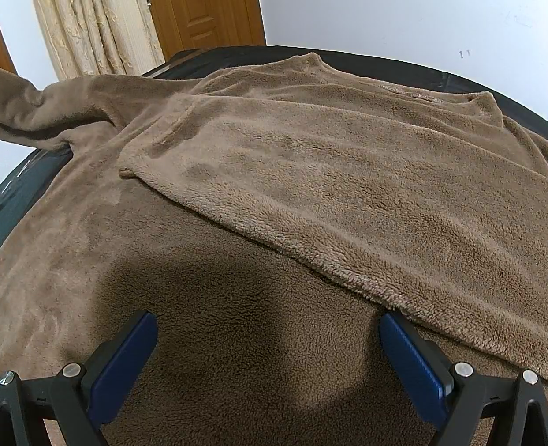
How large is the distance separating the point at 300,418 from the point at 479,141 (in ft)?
0.71

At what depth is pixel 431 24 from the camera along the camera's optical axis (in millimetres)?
897

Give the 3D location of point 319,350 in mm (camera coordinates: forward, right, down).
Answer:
(97, 18, 49)

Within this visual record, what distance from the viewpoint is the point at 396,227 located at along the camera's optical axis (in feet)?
0.41

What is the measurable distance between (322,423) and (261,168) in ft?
0.45

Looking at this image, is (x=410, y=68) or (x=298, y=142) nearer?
(x=298, y=142)

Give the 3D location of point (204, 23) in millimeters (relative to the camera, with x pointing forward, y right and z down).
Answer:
(1144, -362, -1071)

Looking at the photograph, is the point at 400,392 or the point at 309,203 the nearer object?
the point at 400,392

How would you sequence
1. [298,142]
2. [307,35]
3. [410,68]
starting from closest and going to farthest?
[298,142], [410,68], [307,35]

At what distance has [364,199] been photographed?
0.448ft

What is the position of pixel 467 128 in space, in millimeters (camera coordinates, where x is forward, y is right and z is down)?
(173, 159, -78)

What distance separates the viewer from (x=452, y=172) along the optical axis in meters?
0.14

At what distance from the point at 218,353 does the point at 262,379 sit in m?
0.02

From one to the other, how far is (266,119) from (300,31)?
1608 millimetres

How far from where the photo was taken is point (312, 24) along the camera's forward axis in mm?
1291

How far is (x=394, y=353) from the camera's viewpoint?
8.5cm

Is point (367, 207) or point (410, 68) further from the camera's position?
point (410, 68)

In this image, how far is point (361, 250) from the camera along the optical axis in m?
0.12

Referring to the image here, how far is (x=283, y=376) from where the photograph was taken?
0.301 ft

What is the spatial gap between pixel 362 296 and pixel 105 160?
231 millimetres

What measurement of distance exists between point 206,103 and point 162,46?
1.18 metres

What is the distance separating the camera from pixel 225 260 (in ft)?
0.42

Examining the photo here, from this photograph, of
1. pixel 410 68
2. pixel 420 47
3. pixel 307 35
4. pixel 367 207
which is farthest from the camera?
pixel 307 35
